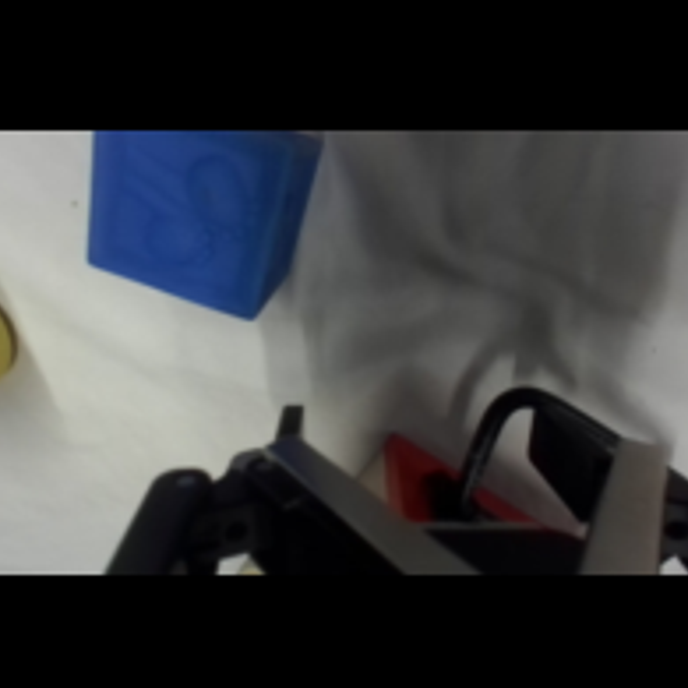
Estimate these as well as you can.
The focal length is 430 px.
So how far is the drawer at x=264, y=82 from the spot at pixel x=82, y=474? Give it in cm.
not in frame
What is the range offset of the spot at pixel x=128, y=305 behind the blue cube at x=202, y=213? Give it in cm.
6.9 centimeters
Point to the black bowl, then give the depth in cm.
not in view
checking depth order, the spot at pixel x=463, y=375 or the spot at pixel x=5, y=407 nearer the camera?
the spot at pixel x=463, y=375
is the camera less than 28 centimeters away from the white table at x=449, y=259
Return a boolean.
true
